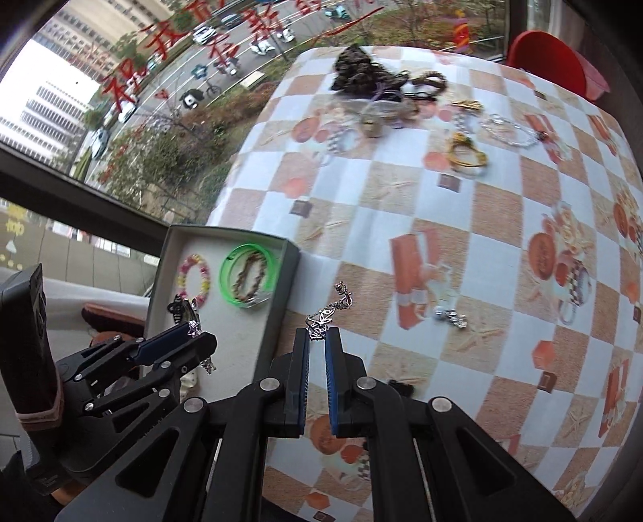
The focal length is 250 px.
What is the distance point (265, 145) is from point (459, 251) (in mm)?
308

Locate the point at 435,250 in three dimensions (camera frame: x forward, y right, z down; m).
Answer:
(0.230, 0.122, -0.024)

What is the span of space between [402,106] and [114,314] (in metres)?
0.78

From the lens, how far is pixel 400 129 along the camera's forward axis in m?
0.27

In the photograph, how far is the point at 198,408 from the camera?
0.213 ft

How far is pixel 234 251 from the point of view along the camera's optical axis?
293 mm

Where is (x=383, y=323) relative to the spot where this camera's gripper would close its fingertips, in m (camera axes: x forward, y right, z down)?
(0.105, 0.067, 0.012)

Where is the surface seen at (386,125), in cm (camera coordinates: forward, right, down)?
(28.0, 9.6, -20.1)

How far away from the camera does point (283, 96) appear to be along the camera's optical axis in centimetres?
35.9

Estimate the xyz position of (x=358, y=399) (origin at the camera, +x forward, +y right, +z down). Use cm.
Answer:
(7.6, 1.5, 4.3)

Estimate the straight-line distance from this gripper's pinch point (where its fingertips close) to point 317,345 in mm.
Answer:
129

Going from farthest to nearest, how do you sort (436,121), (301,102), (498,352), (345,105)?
(301,102), (345,105), (436,121), (498,352)

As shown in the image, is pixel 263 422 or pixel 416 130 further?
pixel 416 130

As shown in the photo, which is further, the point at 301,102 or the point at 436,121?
the point at 301,102

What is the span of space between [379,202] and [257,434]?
255mm

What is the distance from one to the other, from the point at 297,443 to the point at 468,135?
43.2 centimetres

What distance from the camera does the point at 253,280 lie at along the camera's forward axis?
0.945ft

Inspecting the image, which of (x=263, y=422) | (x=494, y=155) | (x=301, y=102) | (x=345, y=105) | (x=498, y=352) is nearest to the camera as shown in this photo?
(x=263, y=422)

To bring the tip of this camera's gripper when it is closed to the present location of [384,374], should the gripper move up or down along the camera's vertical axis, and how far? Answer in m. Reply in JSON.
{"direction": "down", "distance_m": 0.062}

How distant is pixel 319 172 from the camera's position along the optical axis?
29.6 centimetres

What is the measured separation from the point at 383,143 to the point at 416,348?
0.809ft

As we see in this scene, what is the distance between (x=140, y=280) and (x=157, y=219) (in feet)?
8.60

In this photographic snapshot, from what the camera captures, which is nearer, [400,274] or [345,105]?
[400,274]

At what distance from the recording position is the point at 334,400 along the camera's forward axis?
0.08m

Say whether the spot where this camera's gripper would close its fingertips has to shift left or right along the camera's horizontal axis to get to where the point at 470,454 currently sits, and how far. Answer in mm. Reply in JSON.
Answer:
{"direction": "right", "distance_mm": 45}

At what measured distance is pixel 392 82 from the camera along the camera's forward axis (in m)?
0.27

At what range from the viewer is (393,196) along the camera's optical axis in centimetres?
25.7
